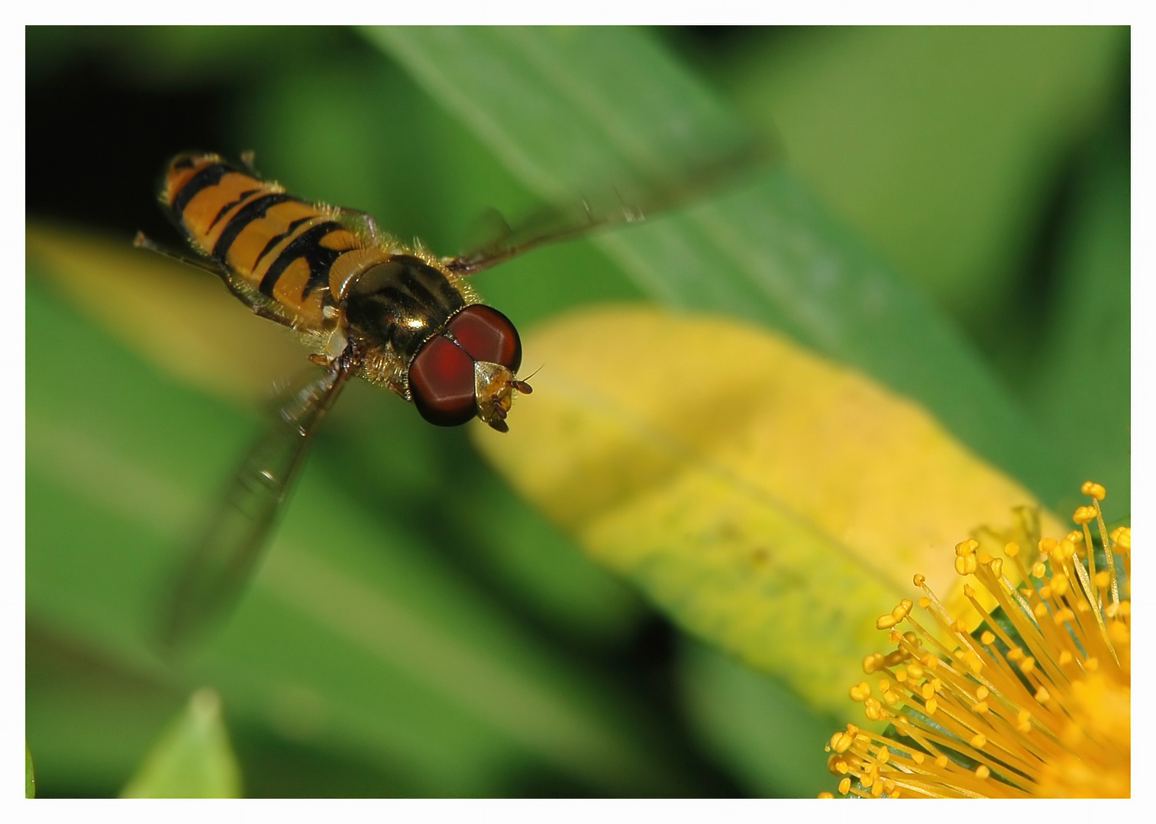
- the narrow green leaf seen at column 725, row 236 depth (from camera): 53mm.
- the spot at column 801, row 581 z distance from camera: 47mm.
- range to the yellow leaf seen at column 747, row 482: 47mm.
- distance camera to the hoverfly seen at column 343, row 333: 45mm.
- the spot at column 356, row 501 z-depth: 58mm.
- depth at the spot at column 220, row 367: 58mm.
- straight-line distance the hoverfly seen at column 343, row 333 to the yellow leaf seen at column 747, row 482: 11mm.
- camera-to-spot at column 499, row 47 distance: 52mm.
